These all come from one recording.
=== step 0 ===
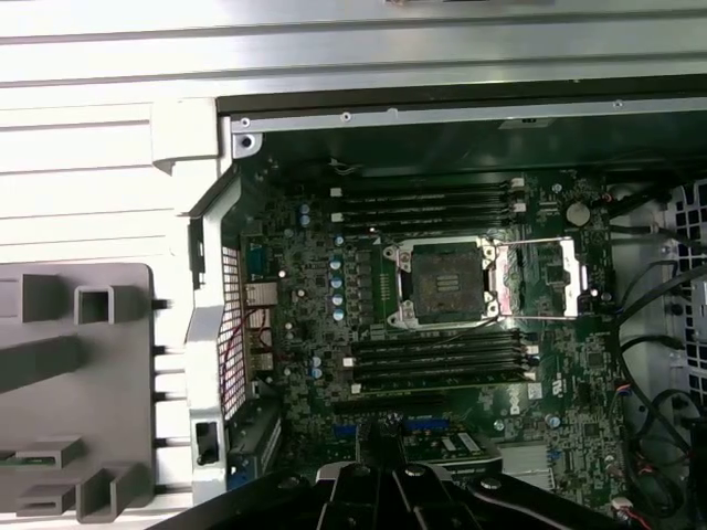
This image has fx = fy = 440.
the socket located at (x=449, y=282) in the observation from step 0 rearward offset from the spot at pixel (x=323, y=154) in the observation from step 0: 7.1 cm.
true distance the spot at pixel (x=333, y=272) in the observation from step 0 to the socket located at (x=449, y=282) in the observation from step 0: 9.6 cm.
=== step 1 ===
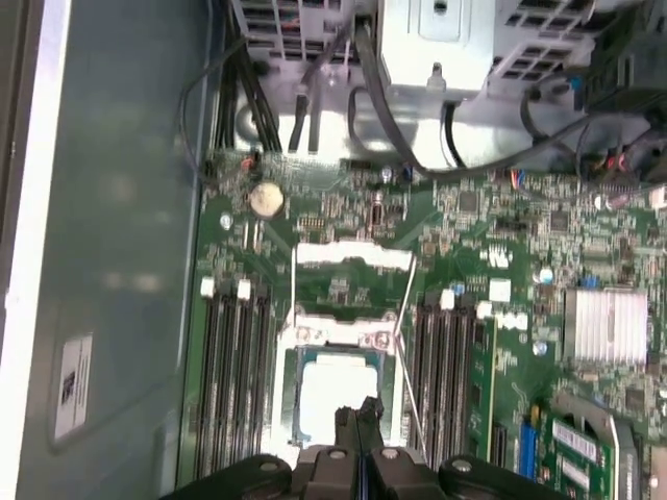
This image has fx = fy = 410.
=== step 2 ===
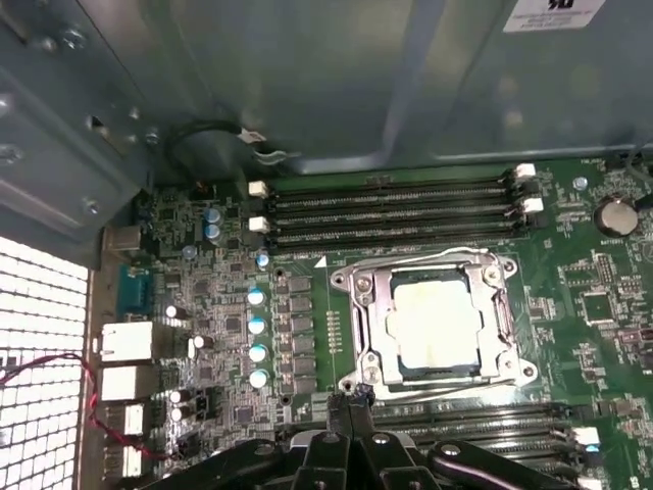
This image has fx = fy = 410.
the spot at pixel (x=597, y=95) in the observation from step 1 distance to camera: 19.9 cm.
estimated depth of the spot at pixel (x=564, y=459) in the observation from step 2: 19.2 cm.
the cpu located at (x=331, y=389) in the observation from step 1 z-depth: 23.8 cm.
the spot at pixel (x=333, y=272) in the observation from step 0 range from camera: 36.2 cm.
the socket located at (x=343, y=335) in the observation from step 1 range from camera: 24.2 cm.
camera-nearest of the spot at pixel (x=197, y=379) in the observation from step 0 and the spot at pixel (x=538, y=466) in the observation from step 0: The spot at pixel (x=197, y=379) in the observation from step 0.
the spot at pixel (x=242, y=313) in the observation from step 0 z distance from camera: 32.6 cm.
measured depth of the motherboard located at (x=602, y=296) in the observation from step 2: 22.1 cm.
